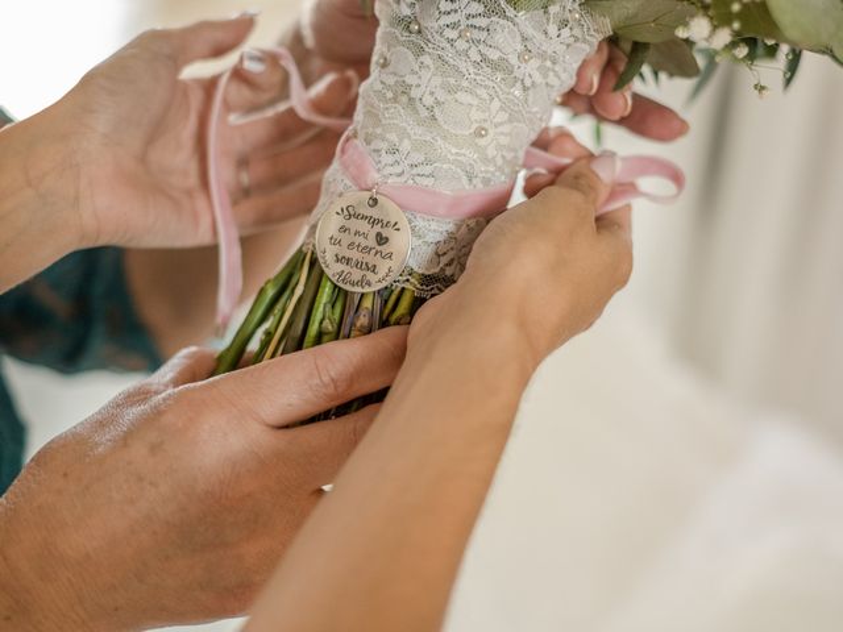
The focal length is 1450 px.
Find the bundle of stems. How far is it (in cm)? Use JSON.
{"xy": [314, 316], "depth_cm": 43.9}
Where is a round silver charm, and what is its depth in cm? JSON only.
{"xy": [362, 241], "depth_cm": 42.9}
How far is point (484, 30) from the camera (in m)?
0.409
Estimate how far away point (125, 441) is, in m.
0.401
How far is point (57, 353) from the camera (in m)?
0.563
